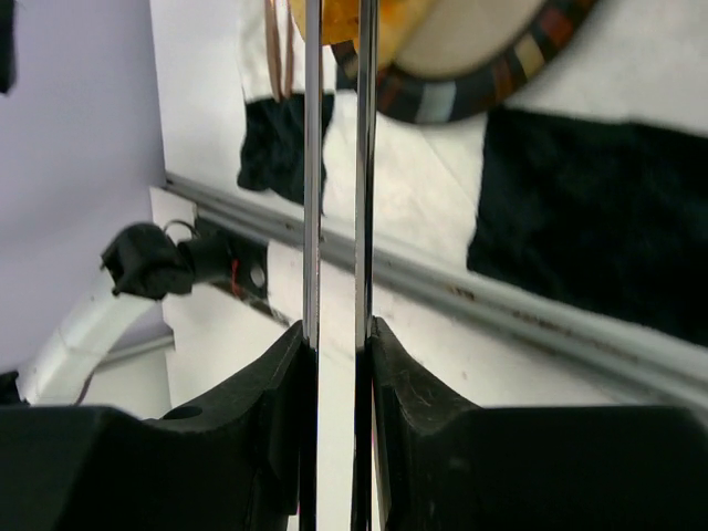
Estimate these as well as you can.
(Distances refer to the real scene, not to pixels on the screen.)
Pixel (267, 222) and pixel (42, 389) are 33.6 centimetres apart.
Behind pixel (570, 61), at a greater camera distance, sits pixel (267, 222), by 29.6 centimetres.
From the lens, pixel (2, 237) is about 65.6 centimetres away.
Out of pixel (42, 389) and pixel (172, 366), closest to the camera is pixel (42, 389).
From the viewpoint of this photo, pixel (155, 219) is 78.9 centimetres away.
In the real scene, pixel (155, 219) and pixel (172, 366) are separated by 31.5 centimetres, point to point.
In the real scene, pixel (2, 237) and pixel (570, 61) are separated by 78.0 centimetres, point to point.
